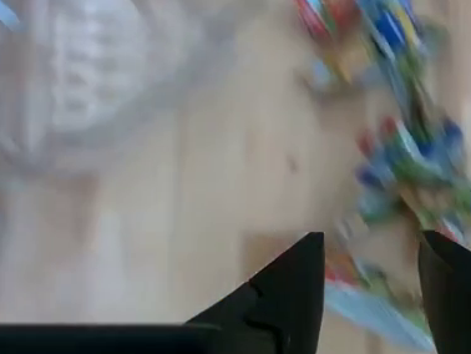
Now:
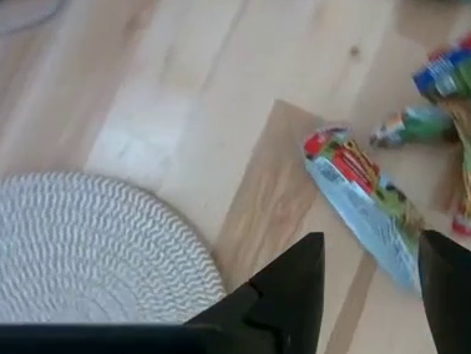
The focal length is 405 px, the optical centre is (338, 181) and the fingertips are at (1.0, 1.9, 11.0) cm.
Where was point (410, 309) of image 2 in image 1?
out of view
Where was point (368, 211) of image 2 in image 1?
[361, 300]
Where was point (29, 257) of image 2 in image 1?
out of view
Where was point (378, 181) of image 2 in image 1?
[356, 268]
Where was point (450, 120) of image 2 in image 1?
[398, 197]
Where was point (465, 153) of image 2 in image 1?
[419, 219]
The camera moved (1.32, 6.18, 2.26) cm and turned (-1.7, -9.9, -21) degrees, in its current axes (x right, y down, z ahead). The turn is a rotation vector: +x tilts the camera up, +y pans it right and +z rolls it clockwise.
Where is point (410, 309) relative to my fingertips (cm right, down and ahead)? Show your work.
In image 1: out of view, so can't triangulate
Depth by eye ≈ 26.4 cm
Right of the camera = (x − centre x) × depth / focal length = (410 − 338) × 26.4 / 405 = 4.7 cm
Down from the camera = (y − centre y) × depth / focal length = (309 − 181) × 26.4 / 405 = 8.3 cm
From the fingertips = (right, down, depth) − fingertips = (4.7, 8.3, 26.4) − (1.0, 1.9, 11.0) = (3.7, 6.4, 15.4) cm
Between the fingers? no
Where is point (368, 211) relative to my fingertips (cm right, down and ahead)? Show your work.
In image 1: (361, 300)
Lens distortion: small
With the camera's turn undone = (361, 300) rotated by (1.7, 9.9, 21) degrees = (388, 302)
Parallax in y = 302 − 211 = 91 px
Pixels from centre = 302 − 181 = 121 px
Depth = (focal length × move down − pixels from centre × move ahead) / parallax = (405 × 6.18 − 121 × 2.26) / 91 = (2502.9 − 273.46) / 91 = 2229.44 / 91 = 24.5 cm
Right of the camera = (x − centre x) × depth / focal length = (368 − 338) × 24.5 / 405 = 1.8 cm
Down from the camera = (y − centre y) × depth / focal length = (211 − 181) × 24.5 / 405 = 1.8 cm
From the fingertips = (right, down, depth) − fingertips = (1.8, 1.8, 24.5) − (1.0, 1.9, 11.0) = (0.8, -0.1, 13.5) cm
Between the fingers? no
